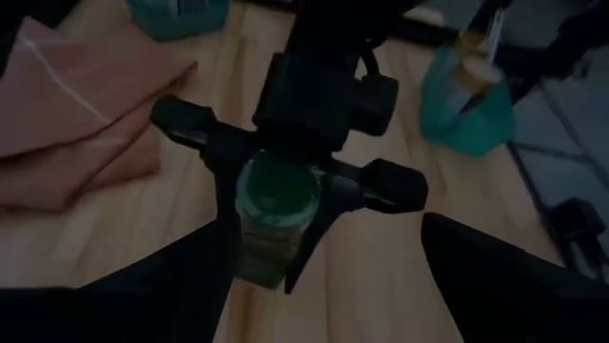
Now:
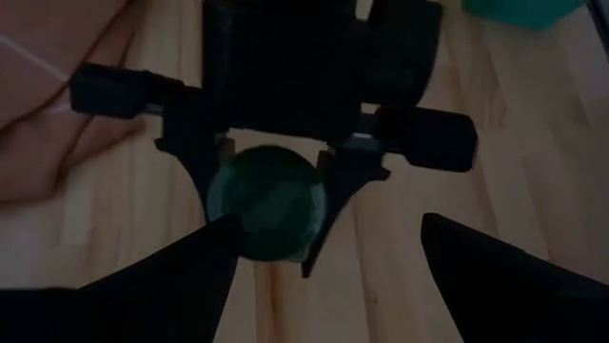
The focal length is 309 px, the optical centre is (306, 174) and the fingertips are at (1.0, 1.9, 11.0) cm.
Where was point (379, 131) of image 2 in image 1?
[361, 181]
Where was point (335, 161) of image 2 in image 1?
[323, 191]
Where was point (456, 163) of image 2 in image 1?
[412, 201]
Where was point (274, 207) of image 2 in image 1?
[282, 200]
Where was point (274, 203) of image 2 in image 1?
[283, 198]
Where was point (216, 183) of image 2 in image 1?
[242, 178]
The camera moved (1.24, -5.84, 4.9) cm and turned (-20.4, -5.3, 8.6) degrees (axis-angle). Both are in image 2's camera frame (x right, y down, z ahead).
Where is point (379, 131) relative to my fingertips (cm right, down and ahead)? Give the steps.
In image 1: (361, 181)
Lens distortion: small
Corrected for the turn = (361, 181) rotated by (20.4, 5.3, -8.6) degrees = (387, 55)
Parallax in y = 55 - 131 = -76 px
Pixels from centre = 55 - 174 = -119 px
Depth = (focal length * move down - pixels from centre * move ahead) / parallax = (309 * (-5.84) - (-119) * 4.9) / (-76) = (-1804.56 - (-583.1)) / (-76) = -1221.46 / (-76) = 16.1 cm
Right of the camera = (x - centre x) * depth / focal length = (379 - 306) * 16.1 / 309 = 3.8 cm
Down from the camera = (y - centre y) * depth / focal length = (131 - 174) * 16.1 / 309 = -2.2 cm
Offset = (right, down, depth) - fingertips = (3.8, -2.2, 16.1) - (1.0, 1.9, 11.0) = (2.8, -4.1, 5.1) cm
Between the fingers? no
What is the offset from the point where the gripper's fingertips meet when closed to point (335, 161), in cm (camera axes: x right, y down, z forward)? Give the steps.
In image 1: (323, 191)
Lens distortion: small
Corrected for the turn = (323, 191) rotated by (20.4, 5.3, -8.6) degrees = (347, 73)
Parallax in y = 73 - 161 = -88 px
Pixels from centre = 73 - 174 = -101 px
Depth = (focal length * move down - pixels from centre * move ahead) / parallax = (309 * (-5.84) - (-101) * 4.9) / (-88) = (-1804.56 - (-494.9)) / (-88) = -1309.66 / (-88) = 14.9 cm
Right of the camera = (x - centre x) * depth / focal length = (335 - 306) * 14.9 / 309 = 1.4 cm
Down from the camera = (y - centre y) * depth / focal length = (161 - 174) * 14.9 / 309 = -0.6 cm
Offset = (right, down, depth) - fingertips = (1.4, -0.6, 14.9) - (1.0, 1.9, 11.0) = (0.4, -2.5, 3.9) cm
Between the fingers? no
